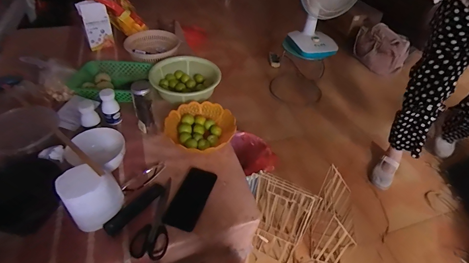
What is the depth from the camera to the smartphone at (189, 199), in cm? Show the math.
Edges: (204, 170), (176, 228)
Actual size across the view ≈ 15.7 cm
Size in the image = √((204 − 176)² + (228 − 170)²) = 64 px
Focal length ≈ 290 px
Distance = focal length × actual size ÷ size in the image = 290 × 15.7 ÷ 64 = 71.1 cm
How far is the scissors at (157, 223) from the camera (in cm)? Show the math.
Edges: (171, 183), (129, 252)
Actual size across the view ≈ 18.7 cm
Size in the image = √((171 − 129)² + (252 − 183)²) = 81 px
Distance = focal length × actual size ÷ size in the image = 290 × 18.7 ÷ 81 = 67.0 cm
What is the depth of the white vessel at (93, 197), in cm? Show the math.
Edges: (67, 170), (102, 227)
Actual size across the view ≈ 14.4 cm
Size in the image = √((102 − 67)² + (227 − 170)²) = 67 px
Distance = focal length × actual size ÷ size in the image = 290 × 14.4 ÷ 67 = 62.3 cm
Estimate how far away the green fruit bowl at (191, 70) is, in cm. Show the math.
Edges: (149, 81), (221, 74)
Actual size across the view ≈ 25.9 cm
Size in the image = √((221 − 149)² + (81 − 74)²) = 72 px
Distance = focal length × actual size ÷ size in the image = 290 × 25.9 ÷ 72 = 104.3 cm
